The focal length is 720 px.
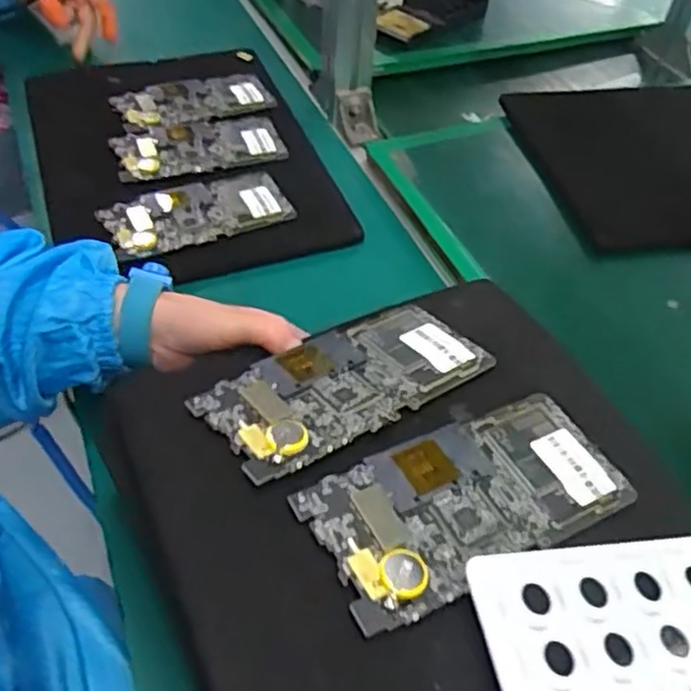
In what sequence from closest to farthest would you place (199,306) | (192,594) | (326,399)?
(192,594)
(326,399)
(199,306)

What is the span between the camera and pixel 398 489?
0.327 meters

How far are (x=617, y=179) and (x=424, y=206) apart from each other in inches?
7.35

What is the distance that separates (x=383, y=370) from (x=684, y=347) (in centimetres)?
28.5

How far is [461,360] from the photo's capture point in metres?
0.397

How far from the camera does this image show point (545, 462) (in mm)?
352

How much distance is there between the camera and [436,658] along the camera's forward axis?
0.284 metres

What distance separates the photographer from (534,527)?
0.327 meters

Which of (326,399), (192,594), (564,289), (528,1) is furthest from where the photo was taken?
(528,1)

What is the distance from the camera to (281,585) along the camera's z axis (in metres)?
0.299

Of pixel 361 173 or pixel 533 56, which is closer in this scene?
pixel 361 173

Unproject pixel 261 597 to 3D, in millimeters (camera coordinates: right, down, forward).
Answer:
(-34, 103, 297)

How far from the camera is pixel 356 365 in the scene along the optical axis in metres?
0.390

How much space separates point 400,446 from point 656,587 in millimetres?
127

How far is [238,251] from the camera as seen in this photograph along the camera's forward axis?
1.953 feet

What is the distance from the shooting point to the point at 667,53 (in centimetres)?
86.0

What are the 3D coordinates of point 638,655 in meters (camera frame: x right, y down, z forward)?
(0.118, 0.124, 0.290)

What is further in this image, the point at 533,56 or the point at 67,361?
the point at 533,56

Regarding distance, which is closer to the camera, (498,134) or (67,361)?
(67,361)

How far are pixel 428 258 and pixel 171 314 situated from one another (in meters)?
0.251

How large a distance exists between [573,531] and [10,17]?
844mm

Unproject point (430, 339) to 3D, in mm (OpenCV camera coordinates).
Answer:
(49, -3, 410)

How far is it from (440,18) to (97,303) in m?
0.605
